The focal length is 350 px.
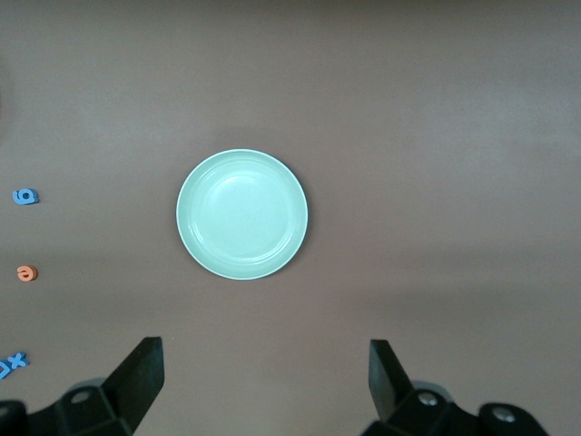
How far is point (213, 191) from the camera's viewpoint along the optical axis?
544 mm

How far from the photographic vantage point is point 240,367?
584 millimetres

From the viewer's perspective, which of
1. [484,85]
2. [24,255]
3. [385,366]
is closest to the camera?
[385,366]

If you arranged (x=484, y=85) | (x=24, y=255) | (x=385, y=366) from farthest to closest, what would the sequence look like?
1. (x=24, y=255)
2. (x=484, y=85)
3. (x=385, y=366)

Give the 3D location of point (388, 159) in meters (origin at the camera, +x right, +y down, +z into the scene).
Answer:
(0.146, -0.092, 0.538)

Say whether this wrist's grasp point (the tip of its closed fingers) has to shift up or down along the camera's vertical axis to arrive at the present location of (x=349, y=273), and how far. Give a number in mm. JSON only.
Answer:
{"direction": "down", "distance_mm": 27}

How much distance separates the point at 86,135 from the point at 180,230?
0.690ft

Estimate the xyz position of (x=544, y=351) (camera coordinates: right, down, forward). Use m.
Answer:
(0.411, 0.217, 0.569)

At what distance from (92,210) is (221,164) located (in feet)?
0.737

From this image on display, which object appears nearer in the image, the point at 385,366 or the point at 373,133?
the point at 385,366

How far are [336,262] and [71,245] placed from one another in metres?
0.429

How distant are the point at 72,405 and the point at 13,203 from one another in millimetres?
603

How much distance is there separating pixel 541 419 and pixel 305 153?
23.22 inches

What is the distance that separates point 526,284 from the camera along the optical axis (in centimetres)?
55.7

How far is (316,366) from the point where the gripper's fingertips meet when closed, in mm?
458

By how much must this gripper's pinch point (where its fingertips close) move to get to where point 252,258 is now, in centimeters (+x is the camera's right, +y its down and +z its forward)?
(-5.2, 0.2, 39.1)

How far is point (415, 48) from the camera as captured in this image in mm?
518

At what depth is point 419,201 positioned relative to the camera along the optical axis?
0.545m

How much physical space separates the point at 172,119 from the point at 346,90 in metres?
0.268

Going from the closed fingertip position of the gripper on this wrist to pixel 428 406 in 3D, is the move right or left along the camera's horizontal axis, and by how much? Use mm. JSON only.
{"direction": "right", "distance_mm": 50}

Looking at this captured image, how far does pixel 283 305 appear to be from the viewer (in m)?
0.569

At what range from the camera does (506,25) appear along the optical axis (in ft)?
1.681

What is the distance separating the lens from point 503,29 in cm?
51.3

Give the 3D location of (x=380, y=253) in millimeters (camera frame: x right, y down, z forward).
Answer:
(139, 54, 556)

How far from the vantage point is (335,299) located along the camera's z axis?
566 millimetres

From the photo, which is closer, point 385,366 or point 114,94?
point 385,366
